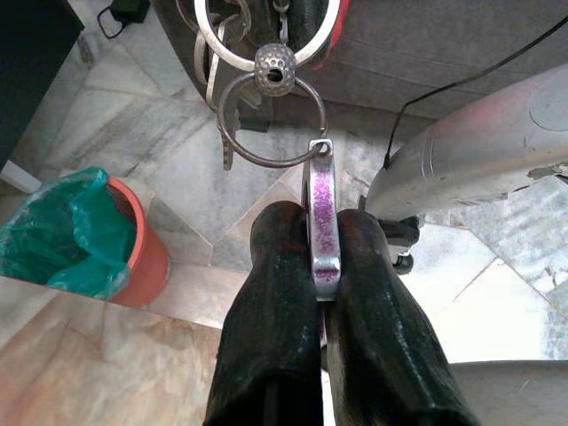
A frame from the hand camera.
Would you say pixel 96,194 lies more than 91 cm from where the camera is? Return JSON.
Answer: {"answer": false}
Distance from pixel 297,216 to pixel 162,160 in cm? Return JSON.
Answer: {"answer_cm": 101}
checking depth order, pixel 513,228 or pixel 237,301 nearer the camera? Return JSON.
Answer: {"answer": "pixel 237,301"}
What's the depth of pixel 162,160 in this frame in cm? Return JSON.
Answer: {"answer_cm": 102}
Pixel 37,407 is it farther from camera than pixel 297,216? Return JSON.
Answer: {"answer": true}
